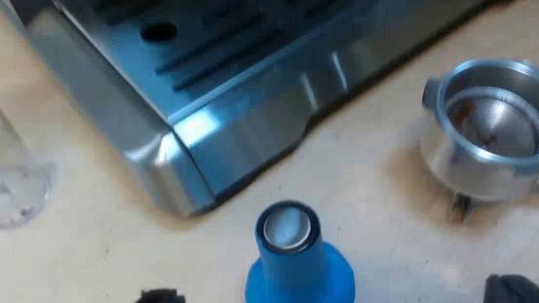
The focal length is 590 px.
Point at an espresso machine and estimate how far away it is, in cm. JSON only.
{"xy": [205, 55], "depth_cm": 29.1}
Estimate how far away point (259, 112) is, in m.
0.28
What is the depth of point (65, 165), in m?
0.33
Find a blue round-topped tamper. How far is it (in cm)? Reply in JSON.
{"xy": [299, 291], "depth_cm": 24.2}
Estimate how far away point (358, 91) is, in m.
0.35
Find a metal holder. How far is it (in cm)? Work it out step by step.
Pixel: (497, 128)
Endpoints: (517, 60), (523, 194)
Apparent size = √((523 - 517)² + (194 - 60)²) = 134 px
True size ≈ 6.3 cm
Distance from the camera = focal length × true size / apparent size = 590 × 6.3 / 134 = 27.7 cm
